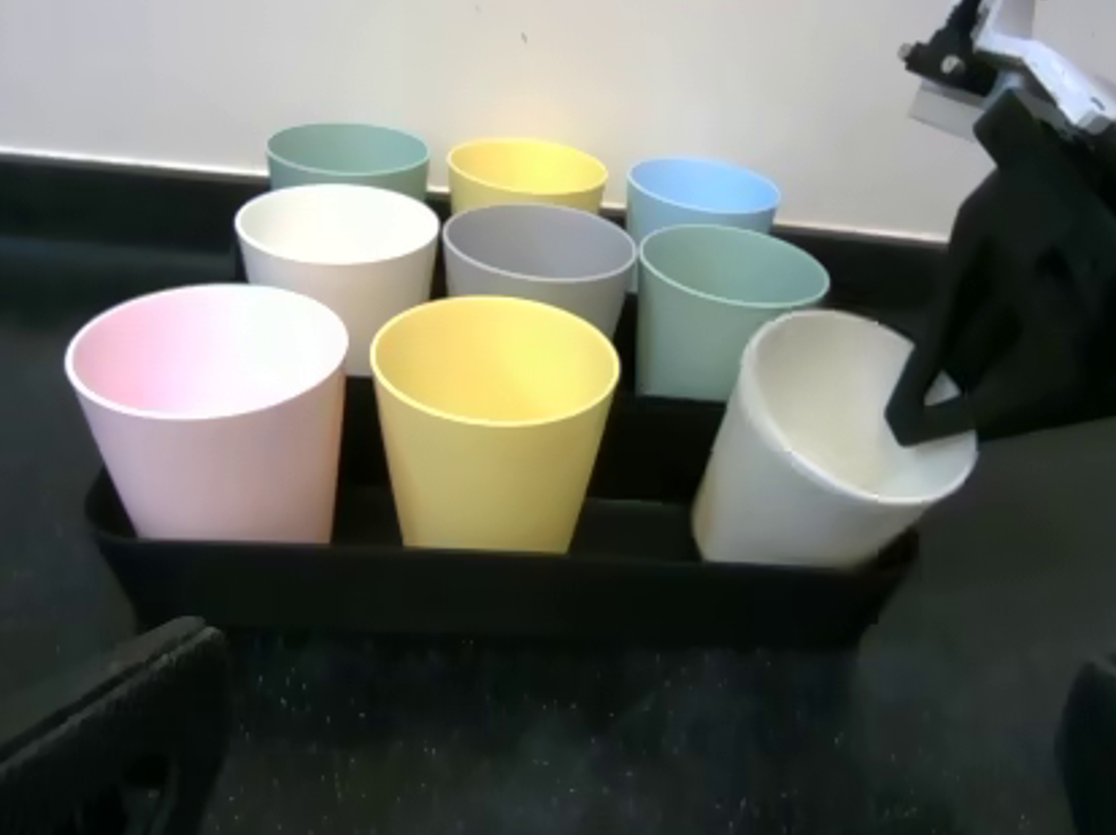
What would you say the width of the yellow cup at pixel (495, 366) is? -> about 66 mm
Find the distance between the yellow cup at pixel (495, 366) and the pale pink cup at pixel (206, 363). -> about 96 mm
